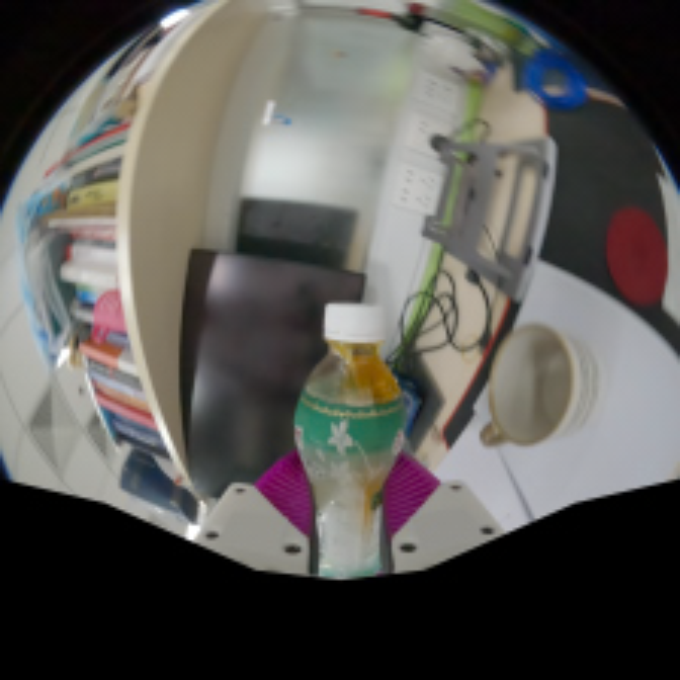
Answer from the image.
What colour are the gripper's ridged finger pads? Purple
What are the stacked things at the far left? They look like books on a shelf.
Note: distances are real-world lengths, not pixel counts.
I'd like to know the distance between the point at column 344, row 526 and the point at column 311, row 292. That's roughly 37.4 cm.
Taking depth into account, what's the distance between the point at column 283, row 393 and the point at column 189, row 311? Around 22.9 cm, point to point.
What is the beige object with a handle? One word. Mug
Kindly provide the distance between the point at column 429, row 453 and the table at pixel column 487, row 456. I get 16.4 cm.
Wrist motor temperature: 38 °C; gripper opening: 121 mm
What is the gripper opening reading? 121 mm
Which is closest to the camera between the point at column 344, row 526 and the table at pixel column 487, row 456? Should be the point at column 344, row 526.
